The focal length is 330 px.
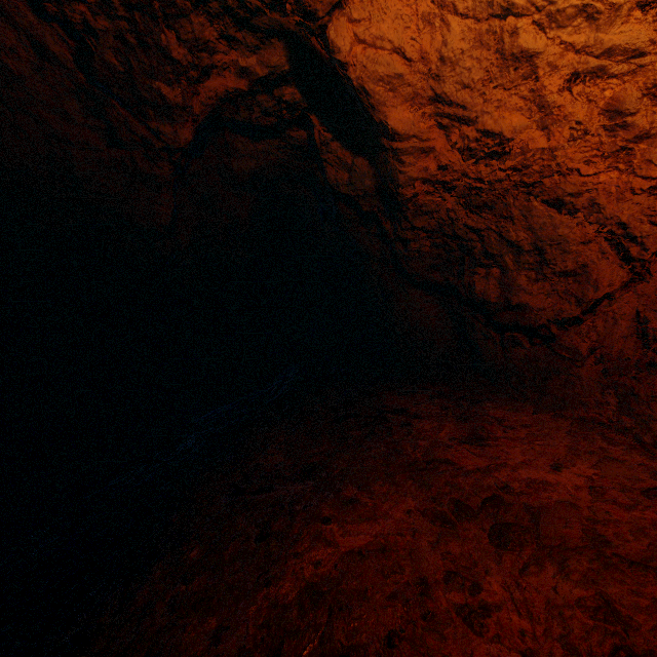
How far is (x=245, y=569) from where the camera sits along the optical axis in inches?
71.0

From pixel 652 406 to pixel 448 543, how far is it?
163 centimetres

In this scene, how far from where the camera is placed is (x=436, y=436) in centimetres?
266

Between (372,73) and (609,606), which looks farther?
(372,73)

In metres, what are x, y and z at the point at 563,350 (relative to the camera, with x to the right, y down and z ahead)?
(2.02, 0.19, 2.82)

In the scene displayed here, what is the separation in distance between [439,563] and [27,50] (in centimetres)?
495

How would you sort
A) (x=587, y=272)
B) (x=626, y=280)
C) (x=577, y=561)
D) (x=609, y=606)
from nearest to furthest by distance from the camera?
(x=609, y=606), (x=577, y=561), (x=626, y=280), (x=587, y=272)

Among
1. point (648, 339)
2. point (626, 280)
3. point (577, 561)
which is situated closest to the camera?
point (577, 561)

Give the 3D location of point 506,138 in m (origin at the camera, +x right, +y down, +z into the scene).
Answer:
(1.61, -1.73, 2.98)

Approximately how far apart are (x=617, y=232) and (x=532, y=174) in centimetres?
87

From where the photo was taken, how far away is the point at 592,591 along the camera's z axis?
4.42 ft

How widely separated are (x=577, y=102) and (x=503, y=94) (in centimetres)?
57

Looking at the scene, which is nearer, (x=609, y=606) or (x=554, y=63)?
(x=609, y=606)

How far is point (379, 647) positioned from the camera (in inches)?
52.5

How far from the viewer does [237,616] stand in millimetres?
1569

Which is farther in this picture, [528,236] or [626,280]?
[528,236]

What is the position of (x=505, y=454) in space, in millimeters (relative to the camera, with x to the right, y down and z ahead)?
(1247, 885, 2312)

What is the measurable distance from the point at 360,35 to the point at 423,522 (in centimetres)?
400

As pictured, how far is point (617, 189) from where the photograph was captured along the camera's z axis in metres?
2.59

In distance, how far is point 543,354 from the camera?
2957 millimetres

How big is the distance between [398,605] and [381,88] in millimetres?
4002

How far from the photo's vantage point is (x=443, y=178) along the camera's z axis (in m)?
3.57

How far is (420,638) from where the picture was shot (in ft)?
4.32
